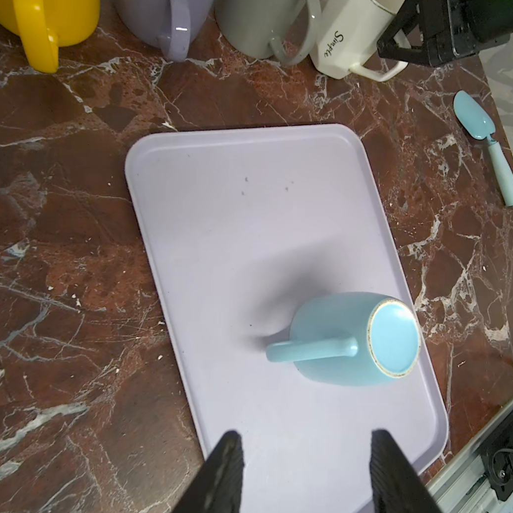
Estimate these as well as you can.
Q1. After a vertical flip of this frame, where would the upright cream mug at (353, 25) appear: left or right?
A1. right

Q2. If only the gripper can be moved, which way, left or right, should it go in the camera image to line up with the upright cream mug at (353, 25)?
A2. right

